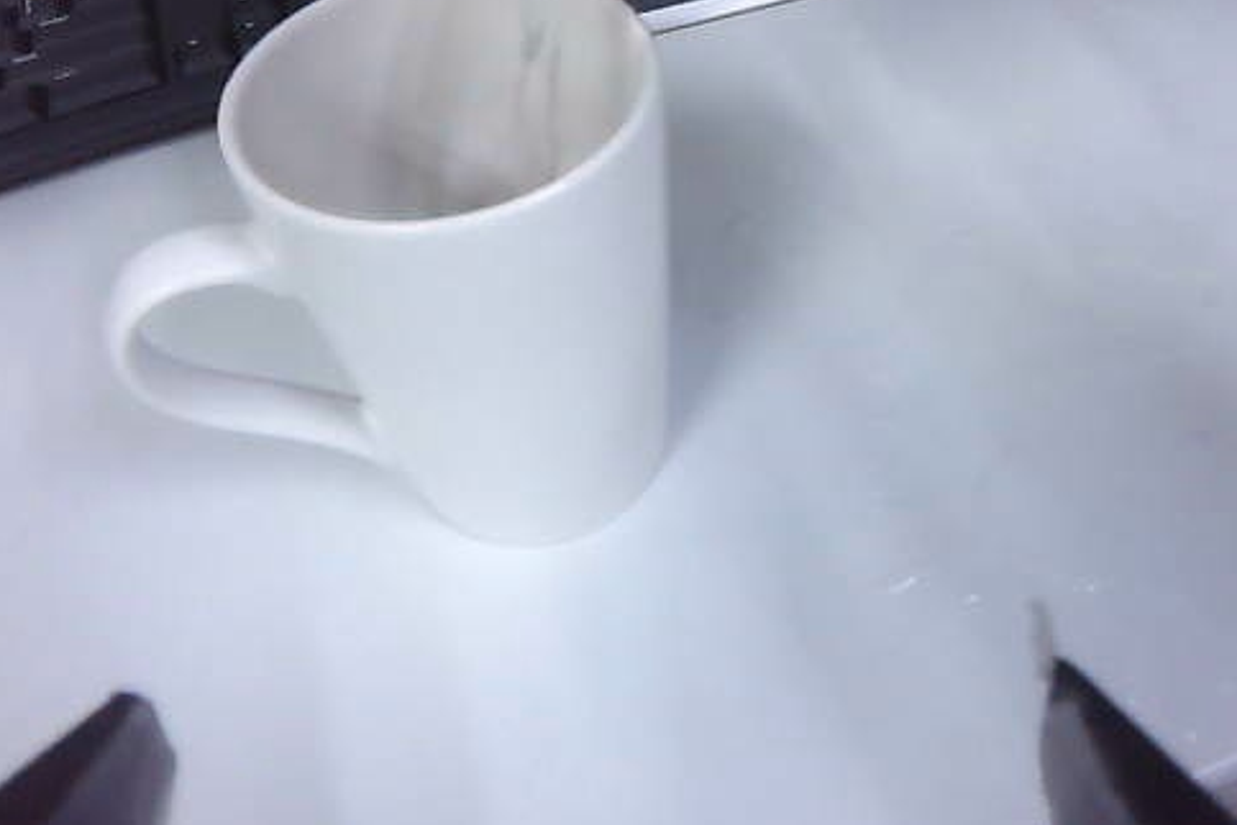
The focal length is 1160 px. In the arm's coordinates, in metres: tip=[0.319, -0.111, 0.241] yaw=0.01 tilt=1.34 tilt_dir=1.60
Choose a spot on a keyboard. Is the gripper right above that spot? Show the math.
Keyboard: pixel (37, 55)
Going straight down, the gripper lands: below the image
Gap right in the image ≈ -0.234 m
Gap up in the image ≈ 0.296 m
Image right, in the arm's axes = (cos(yaw), sin(yaw)) = (cos(0.01), sin(0.01)) = (1.000, 0.010)
Image up, in the arm's axes = (-sin(yaw), cos(yaw)) = (-0.010, 1.000)
Move = gap right × image right + gap up × image up = -0.234 × (1.000, 0.010) + 0.296 × (-0.010, 1.000) = (-0.237, 0.294) m
New position = tip + move = (0.319, -0.111) + (-0.237, 0.294) = (0.082, 0.183) m
Distance to move = √((-0.237)² + 0.294²) = 0.378 m
Lined up (within 0.02 m)? 0.378 ≥ 0.02, so no
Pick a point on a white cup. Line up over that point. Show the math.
White cup: pixel (482, 272)
Going straight down, the gripper lands: below the image
Gap right in the image ≈ -0.036 m
Gap up in the image ≈ 0.107 m
Image right, in the arm's axes = (cos(yaw), sin(yaw)) = (cos(0.01), sin(0.01)) = (1.000, 0.010)
Image up, in the arm's axes = (-sin(yaw), cos(yaw)) = (-0.010, 1.000)
Move = gap right × image right + gap up × image up = -0.036 × (1.000, 0.010) + 0.107 × (-0.010, 1.000) = (-0.037, 0.107) m
New position = tip + move = (0.319, -0.111) + (-0.037, 0.107) = (0.282, -0.004) m
Distance to move = √((-0.037)² + 0.107²) = 0.113 m
Lined up before the move (within 0.02 m)? 0.113 ≥ 0.02, so no
